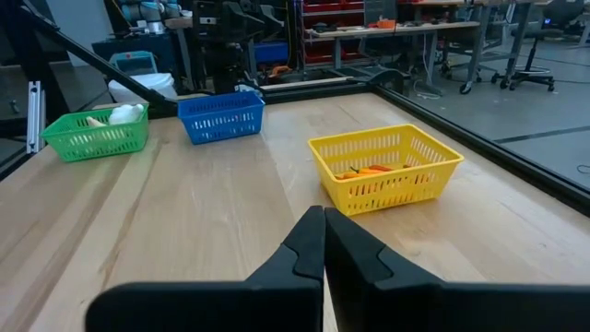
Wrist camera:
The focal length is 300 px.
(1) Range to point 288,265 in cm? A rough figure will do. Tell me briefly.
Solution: About 6 centimetres from the camera.
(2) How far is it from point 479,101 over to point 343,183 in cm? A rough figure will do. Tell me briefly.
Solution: The distance is about 344 centimetres.
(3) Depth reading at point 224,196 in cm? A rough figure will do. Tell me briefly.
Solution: Roughly 39 centimetres from the viewpoint.
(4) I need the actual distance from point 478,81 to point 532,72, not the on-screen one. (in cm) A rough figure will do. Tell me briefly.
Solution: About 53 centimetres.
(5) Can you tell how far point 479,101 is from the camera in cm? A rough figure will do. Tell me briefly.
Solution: Depth: 310 centimetres.
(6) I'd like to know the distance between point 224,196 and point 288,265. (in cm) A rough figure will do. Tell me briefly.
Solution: Roughly 34 centimetres in a straight line.
